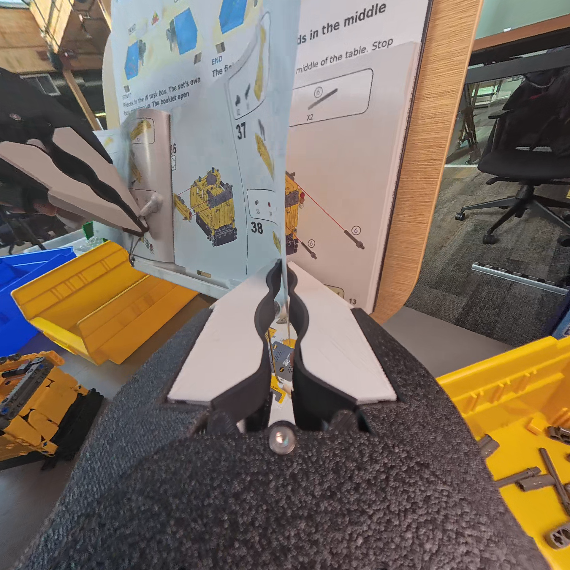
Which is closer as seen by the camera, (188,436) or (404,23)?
(188,436)

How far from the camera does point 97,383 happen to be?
0.347 metres

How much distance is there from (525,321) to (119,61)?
1.549 metres

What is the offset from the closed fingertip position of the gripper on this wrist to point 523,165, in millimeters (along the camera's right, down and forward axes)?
(1378, -674, 1229)

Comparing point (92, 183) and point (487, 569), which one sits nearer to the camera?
point (487, 569)

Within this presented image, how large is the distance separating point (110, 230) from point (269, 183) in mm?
215

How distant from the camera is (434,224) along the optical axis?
1.901m

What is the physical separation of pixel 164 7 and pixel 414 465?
315mm

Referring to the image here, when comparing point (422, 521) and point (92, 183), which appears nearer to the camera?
point (422, 521)

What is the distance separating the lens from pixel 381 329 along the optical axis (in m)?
0.086

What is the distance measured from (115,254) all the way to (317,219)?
1.734ft

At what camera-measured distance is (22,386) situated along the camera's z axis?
0.784 ft

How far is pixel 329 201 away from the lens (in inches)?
5.37

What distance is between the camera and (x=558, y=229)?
1.565 meters

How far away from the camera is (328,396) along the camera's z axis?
2.65 inches

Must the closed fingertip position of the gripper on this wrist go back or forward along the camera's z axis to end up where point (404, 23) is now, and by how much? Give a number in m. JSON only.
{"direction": "back", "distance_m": 0.047}

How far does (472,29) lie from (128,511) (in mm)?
185

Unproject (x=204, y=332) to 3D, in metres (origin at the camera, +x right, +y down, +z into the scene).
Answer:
(-0.028, 0.017, 0.083)

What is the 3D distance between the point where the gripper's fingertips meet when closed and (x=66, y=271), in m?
0.497

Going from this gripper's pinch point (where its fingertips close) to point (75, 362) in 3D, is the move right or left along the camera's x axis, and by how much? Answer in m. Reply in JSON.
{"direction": "left", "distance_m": 0.341}

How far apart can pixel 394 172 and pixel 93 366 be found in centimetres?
47.6

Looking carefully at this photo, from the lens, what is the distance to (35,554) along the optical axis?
0.040 meters

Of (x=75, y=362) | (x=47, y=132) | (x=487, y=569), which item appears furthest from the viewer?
(x=75, y=362)

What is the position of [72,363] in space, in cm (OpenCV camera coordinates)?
(-34.4, 12.7, 38.8)

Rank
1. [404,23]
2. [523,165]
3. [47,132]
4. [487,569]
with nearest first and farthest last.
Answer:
[487,569], [404,23], [47,132], [523,165]

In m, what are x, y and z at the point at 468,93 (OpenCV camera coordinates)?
(2.085, -2.183, 2.720)

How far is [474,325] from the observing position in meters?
1.103
